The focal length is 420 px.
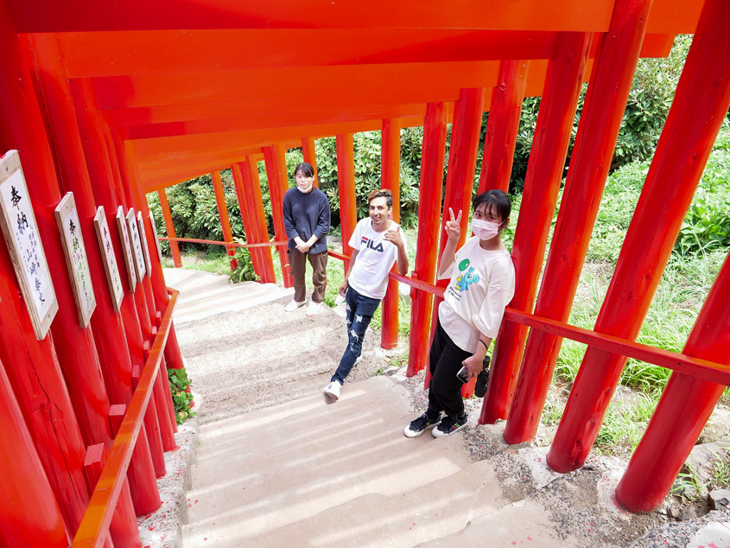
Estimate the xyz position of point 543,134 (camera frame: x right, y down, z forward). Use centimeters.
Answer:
(97, -76, 228)

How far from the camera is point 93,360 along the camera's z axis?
5.41 feet

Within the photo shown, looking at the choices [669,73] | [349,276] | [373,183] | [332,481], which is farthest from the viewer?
[373,183]

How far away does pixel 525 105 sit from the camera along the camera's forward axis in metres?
10.5

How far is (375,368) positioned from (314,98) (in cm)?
268

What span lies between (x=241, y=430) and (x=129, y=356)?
153 cm

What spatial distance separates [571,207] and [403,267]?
1568 millimetres

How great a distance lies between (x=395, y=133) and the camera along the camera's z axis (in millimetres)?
4094

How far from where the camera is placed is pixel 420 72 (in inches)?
103

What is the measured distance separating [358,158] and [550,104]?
10019 mm

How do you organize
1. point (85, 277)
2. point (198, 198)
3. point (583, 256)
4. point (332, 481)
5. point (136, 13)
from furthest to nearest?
point (198, 198), point (332, 481), point (583, 256), point (85, 277), point (136, 13)

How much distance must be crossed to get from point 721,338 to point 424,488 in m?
1.67

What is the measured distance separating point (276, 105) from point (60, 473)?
2.41 m

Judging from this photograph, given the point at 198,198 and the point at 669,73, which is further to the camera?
the point at 198,198

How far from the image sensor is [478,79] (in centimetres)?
278

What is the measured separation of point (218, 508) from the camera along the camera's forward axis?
8.30 ft

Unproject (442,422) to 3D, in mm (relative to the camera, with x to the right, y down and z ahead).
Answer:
(560, 1066, 3025)

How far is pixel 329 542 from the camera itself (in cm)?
219

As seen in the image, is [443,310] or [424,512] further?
[443,310]

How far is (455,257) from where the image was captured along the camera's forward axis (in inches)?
108

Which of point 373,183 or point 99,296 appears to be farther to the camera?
point 373,183

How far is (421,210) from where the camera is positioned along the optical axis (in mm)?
3664

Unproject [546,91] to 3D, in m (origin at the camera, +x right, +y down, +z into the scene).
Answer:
(0.96, -0.97, 2.23)
